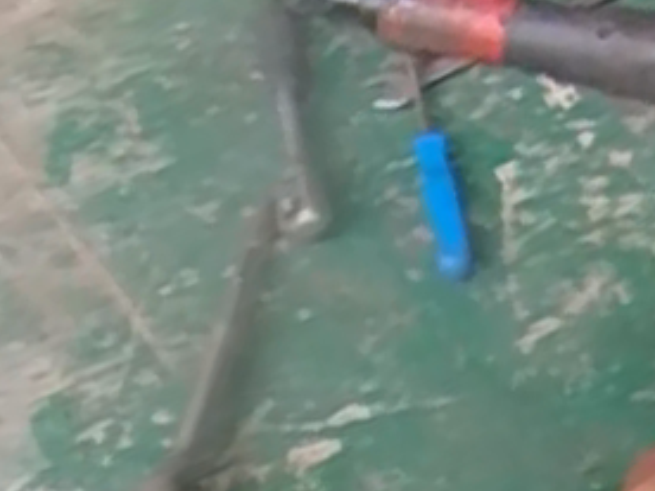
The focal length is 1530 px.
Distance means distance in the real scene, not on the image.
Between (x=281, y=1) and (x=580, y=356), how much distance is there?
299 millimetres

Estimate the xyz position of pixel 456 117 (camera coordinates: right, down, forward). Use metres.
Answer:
(0.076, -0.076, 0.902)

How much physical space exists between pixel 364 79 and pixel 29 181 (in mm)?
208

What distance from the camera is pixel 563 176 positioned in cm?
87.3

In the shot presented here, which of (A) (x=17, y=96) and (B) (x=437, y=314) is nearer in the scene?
(B) (x=437, y=314)

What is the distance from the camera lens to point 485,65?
2.998ft

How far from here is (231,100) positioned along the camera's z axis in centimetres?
91.5

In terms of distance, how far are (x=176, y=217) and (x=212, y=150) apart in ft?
0.18

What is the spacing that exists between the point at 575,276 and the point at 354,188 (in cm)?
13.2

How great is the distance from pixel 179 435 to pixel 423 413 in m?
0.12

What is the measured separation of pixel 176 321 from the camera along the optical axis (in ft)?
2.69

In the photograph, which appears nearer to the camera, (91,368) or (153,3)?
(91,368)

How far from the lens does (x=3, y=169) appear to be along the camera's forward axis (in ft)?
2.94

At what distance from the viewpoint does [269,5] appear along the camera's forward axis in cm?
94.4

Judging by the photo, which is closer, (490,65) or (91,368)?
(91,368)

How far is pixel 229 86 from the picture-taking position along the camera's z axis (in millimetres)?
921

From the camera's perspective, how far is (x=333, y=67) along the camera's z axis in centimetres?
92.4

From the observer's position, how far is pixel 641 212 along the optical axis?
854 mm

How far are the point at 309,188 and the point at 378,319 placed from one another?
0.281 ft

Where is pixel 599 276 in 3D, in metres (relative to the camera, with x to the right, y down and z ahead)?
(0.145, 0.016, 0.825)

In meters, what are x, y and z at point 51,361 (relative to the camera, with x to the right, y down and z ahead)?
(-0.146, 0.061, 0.806)
